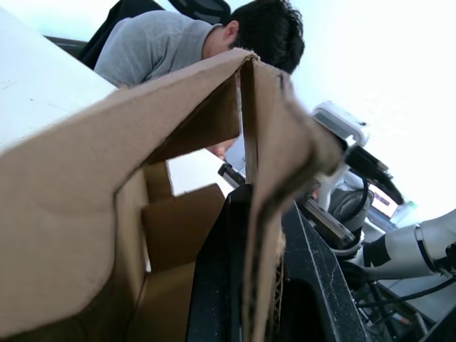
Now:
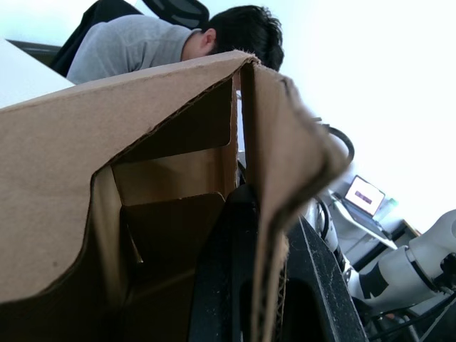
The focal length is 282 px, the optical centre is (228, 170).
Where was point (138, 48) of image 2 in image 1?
[161, 43]
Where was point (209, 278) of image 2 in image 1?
on the gripper
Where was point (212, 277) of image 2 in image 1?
on the gripper
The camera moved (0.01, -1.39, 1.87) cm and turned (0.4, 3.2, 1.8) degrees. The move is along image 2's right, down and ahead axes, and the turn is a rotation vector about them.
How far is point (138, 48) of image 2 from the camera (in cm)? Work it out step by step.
Same point in image 1: (161, 43)
Lens distortion: small
Without the rotation = (161, 43) rotated by (-0.4, -3.2, -1.8) degrees = (140, 46)
Shift in x = 140 − 138 = 2 px, too small to triangulate
Estimated depth ≈ 80.8 cm
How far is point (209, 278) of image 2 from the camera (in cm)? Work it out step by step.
Same point in image 1: it moves with the camera, so can't triangulate
Estimated depth ≈ 6.1 cm
